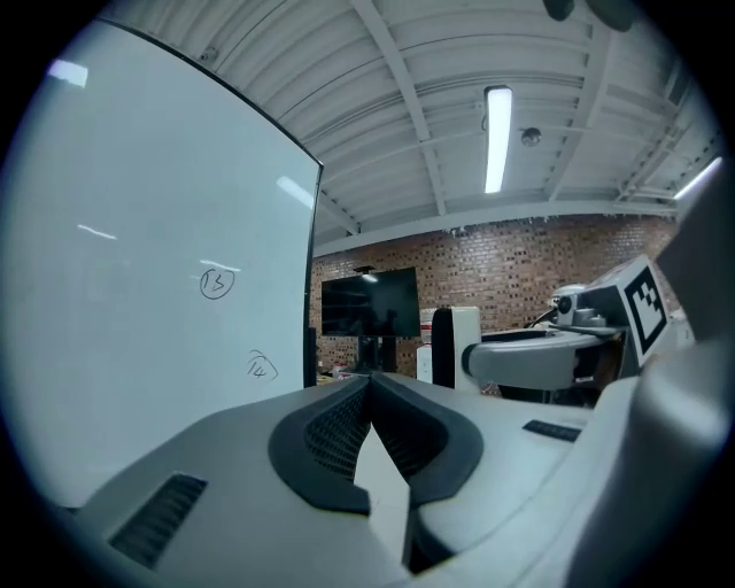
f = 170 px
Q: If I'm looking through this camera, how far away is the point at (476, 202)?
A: ~1.97 metres
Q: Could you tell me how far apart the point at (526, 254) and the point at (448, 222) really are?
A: ~1.08 metres
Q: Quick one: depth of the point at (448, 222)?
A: ~2.12 metres
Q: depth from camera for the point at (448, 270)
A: ~2.09 metres
